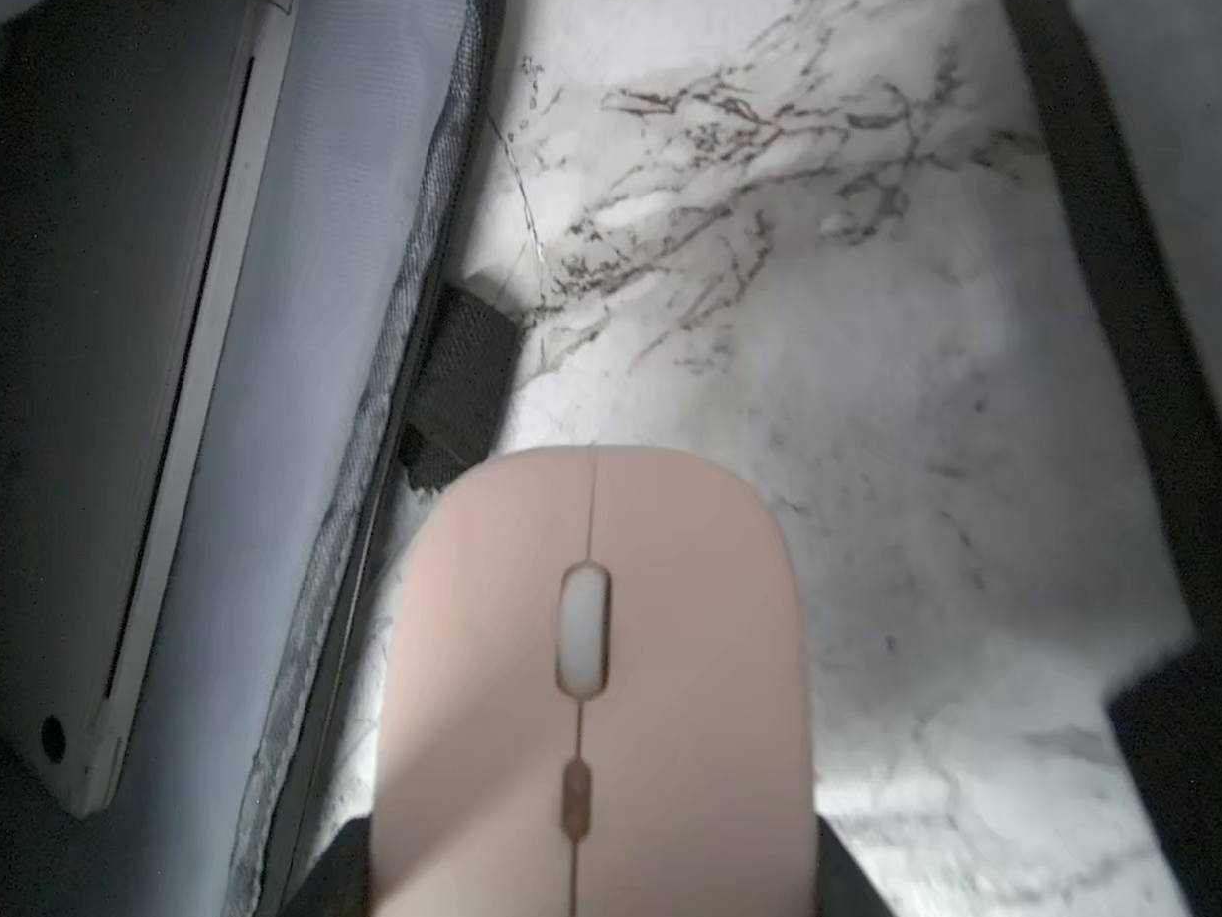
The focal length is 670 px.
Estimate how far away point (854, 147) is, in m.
0.137
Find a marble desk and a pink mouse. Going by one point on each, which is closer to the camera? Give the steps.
Marble desk: pixel (843, 321), depth ≈ 13.8 cm
Pink mouse: pixel (590, 733), depth ≈ 8.1 cm
Compare the depths: 8.1 < 13.8
Answer: pink mouse
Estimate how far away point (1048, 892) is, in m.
0.123
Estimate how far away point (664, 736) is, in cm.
8.1
